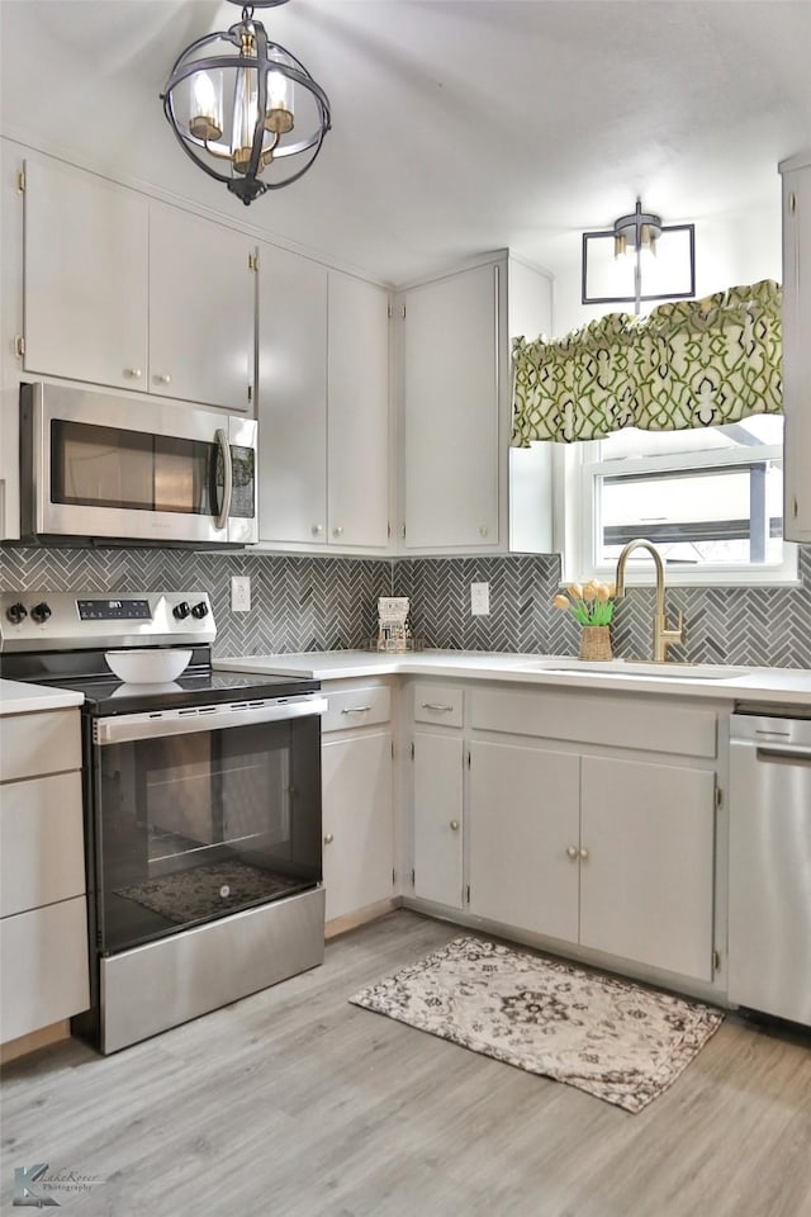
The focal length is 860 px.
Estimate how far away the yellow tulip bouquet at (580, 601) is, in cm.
307.4
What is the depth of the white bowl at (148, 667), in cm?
242.2
